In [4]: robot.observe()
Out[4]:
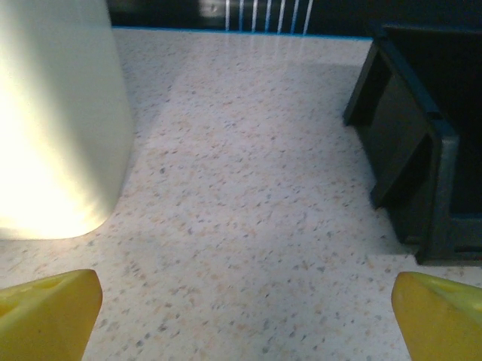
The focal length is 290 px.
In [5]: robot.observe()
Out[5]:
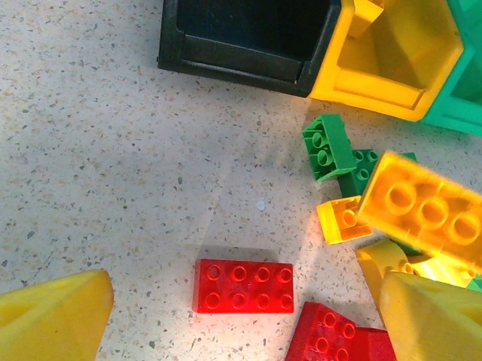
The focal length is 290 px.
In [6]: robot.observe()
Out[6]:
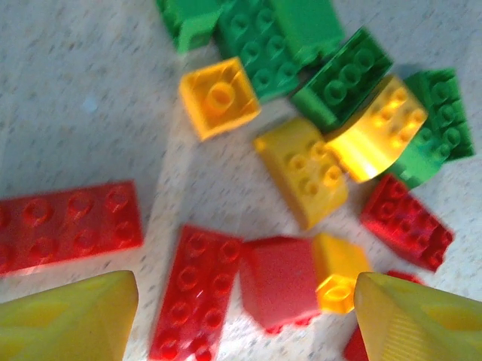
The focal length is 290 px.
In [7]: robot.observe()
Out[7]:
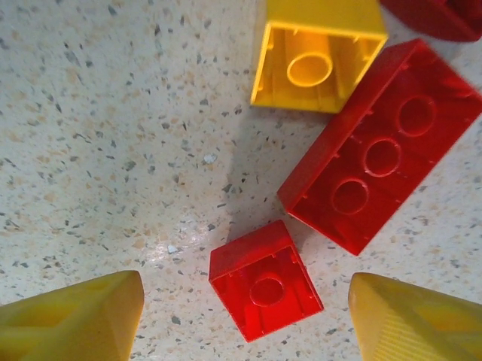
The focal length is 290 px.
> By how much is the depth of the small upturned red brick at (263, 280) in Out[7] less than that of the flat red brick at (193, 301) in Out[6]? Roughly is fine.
27 mm
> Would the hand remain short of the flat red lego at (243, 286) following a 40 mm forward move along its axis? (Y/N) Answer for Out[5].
Y
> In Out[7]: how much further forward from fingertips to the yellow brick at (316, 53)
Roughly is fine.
22 mm
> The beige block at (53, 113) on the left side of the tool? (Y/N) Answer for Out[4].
Y
